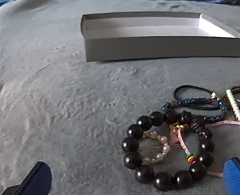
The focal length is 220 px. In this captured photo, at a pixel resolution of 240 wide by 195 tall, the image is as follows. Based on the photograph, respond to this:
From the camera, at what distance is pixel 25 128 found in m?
0.201

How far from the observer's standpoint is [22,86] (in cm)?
27.1

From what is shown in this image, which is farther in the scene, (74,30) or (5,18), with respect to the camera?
(5,18)

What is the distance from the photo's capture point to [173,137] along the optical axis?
7.55 inches

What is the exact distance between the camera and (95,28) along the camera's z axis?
18.25 inches

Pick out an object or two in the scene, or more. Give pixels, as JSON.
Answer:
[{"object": "small pearl ring", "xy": [157, 150]}, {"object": "thin pink cord bracelet", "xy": [237, 148]}, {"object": "black hair tie", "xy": [191, 93]}, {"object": "dark blue beaded bracelet", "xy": [195, 111]}]

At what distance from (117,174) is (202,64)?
0.235 metres

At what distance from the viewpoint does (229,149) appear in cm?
17.5

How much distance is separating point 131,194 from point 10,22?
22.87 inches

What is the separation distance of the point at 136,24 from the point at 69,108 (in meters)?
0.317

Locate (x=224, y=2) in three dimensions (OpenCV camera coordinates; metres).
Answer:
(0.506, -0.479, 0.922)

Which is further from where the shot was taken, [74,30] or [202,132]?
[74,30]

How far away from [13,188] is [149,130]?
0.439 ft

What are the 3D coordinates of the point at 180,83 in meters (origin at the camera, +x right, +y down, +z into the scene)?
(0.077, -0.018, 0.272)

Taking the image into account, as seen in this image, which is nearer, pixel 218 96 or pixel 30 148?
pixel 30 148

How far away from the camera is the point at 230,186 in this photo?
96 millimetres

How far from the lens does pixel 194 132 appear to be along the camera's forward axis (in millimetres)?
197

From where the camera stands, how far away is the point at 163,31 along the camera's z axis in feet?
1.486
